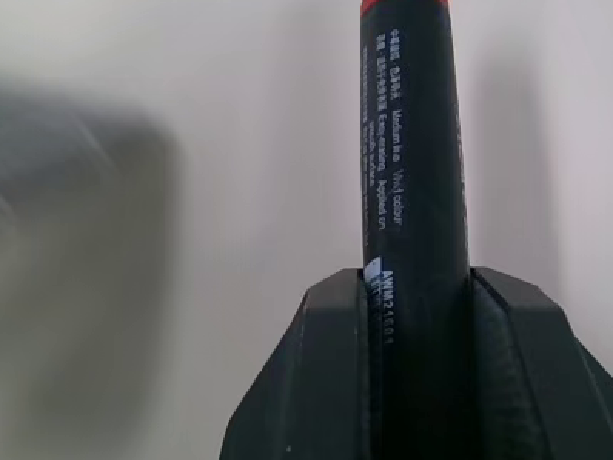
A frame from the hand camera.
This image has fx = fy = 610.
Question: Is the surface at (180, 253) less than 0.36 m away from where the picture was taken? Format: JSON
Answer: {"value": true}

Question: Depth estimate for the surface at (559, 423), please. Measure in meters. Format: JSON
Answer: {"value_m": 0.058}

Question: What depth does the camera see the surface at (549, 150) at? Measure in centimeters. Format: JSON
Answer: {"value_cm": 15.1}

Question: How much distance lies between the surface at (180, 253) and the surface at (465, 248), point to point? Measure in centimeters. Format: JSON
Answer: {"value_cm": 7.9}

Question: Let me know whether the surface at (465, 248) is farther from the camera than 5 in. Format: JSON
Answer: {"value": false}

